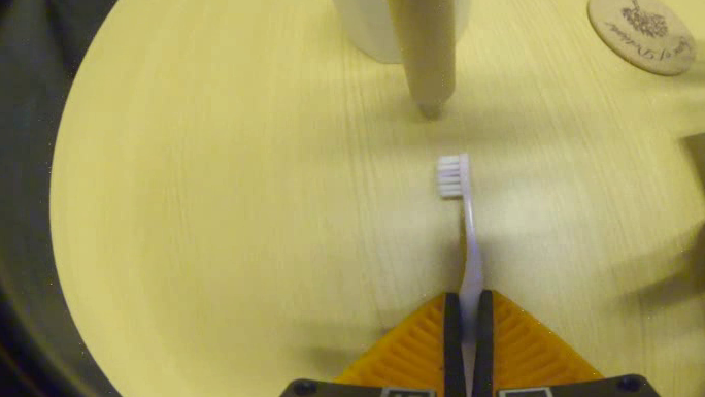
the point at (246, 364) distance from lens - 17 centimetres
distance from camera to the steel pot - not in this picture
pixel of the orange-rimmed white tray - orange-rimmed white tray not found
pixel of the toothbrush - (473, 275)
